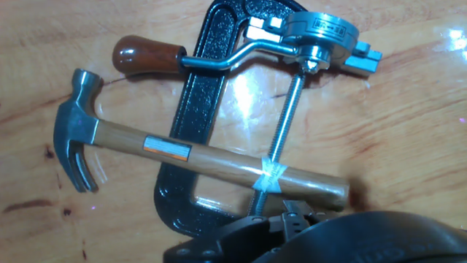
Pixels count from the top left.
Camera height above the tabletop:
39.8 cm
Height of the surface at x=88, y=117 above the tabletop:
2.7 cm
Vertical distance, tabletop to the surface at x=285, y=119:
2.3 cm
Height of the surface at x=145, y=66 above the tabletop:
4.2 cm
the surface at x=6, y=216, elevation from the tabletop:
0.0 cm
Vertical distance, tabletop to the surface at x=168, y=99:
0.0 cm
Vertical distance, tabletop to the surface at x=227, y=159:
4.4 cm
